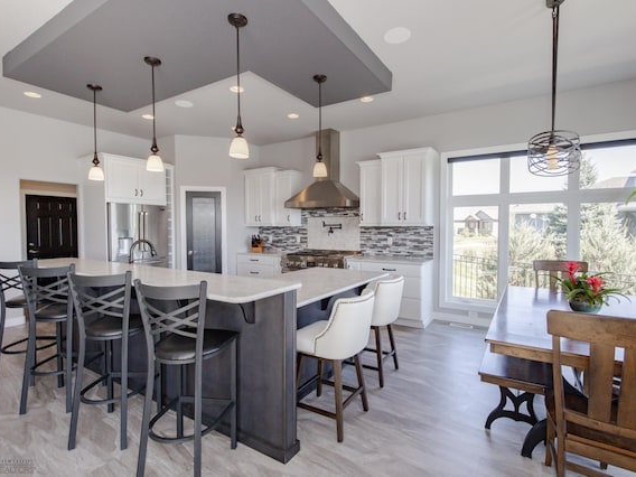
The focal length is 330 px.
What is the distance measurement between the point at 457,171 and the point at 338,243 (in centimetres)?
209

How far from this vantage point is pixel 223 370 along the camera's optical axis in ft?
7.18

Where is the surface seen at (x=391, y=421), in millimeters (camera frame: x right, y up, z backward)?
(512, -1270, -2309)

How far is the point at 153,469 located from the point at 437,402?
1937 mm

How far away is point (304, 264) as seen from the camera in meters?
5.11

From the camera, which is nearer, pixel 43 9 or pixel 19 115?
pixel 43 9

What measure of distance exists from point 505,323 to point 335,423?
1306 millimetres

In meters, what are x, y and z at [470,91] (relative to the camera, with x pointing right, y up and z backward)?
(1.73, 1.66, -3.73)

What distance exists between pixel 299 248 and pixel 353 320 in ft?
13.1

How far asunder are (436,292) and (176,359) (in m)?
3.79

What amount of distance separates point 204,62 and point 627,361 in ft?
11.0

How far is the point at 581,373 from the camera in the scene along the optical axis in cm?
237

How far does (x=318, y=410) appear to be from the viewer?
2.18 metres

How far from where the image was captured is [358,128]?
16.9 ft

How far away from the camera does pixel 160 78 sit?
324 cm

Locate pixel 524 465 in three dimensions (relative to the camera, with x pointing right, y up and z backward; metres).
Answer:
(1.17, -1.28, -1.86)

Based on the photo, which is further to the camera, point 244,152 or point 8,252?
point 8,252

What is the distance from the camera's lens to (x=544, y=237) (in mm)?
4033

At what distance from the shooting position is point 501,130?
4136mm

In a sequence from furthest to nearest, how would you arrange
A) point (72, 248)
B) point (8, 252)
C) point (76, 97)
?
1. point (72, 248)
2. point (8, 252)
3. point (76, 97)

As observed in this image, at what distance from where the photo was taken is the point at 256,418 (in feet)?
6.64

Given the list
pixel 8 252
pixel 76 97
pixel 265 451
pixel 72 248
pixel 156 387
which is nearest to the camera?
pixel 265 451

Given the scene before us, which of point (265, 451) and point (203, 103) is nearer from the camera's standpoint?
point (265, 451)
